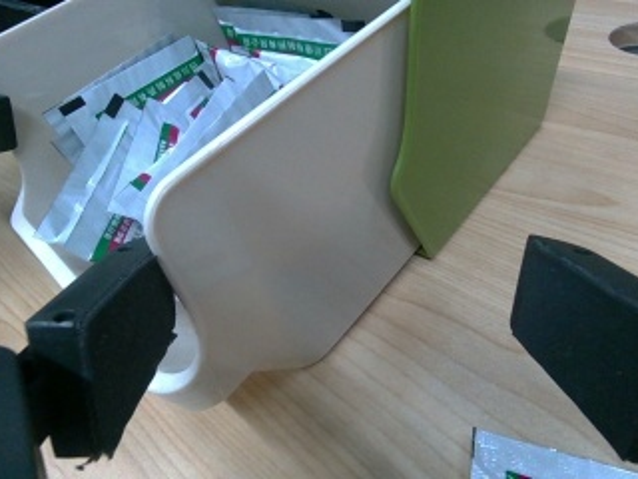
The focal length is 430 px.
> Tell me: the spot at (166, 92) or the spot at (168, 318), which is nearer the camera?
the spot at (168, 318)
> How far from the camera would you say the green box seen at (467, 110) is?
15.5 cm
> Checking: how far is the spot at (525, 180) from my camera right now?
22.4 cm
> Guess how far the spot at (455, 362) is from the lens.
16.6 cm
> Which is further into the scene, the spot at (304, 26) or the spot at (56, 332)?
the spot at (304, 26)
